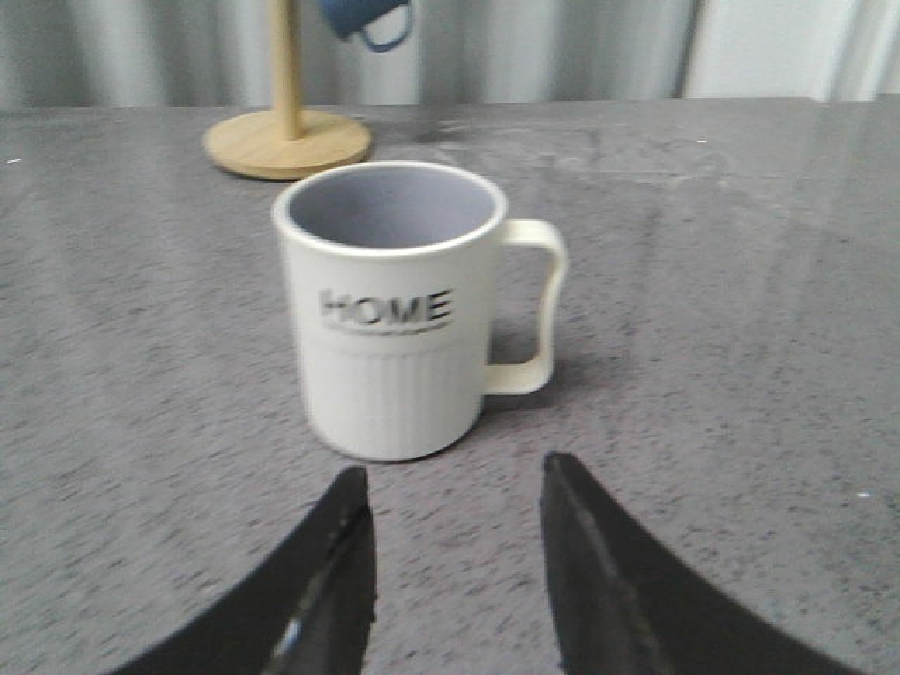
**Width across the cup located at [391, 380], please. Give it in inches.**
4 inches wide.

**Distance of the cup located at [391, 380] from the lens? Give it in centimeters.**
The cup located at [391, 380] sits about 25 centimeters away.

